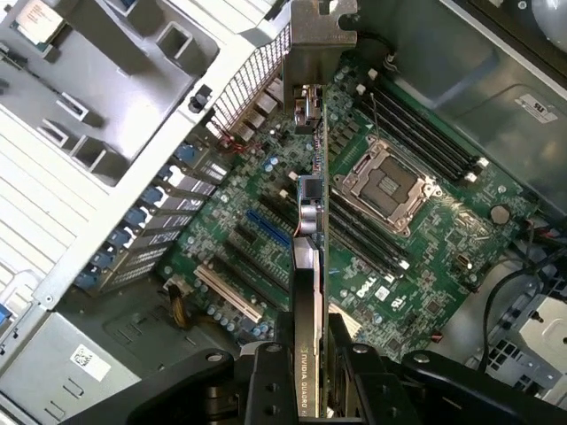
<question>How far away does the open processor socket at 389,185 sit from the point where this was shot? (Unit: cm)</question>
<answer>37.4 cm</answer>
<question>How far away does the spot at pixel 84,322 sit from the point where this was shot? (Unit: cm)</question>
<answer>24.4 cm</answer>
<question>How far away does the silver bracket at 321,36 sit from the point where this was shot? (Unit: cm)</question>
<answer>13.7 cm</answer>
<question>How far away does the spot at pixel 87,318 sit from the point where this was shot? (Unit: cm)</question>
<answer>25.0 cm</answer>
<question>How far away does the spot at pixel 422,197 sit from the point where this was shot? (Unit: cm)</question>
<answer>37.1 cm</answer>
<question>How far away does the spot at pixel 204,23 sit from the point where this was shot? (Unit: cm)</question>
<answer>39.5 cm</answer>
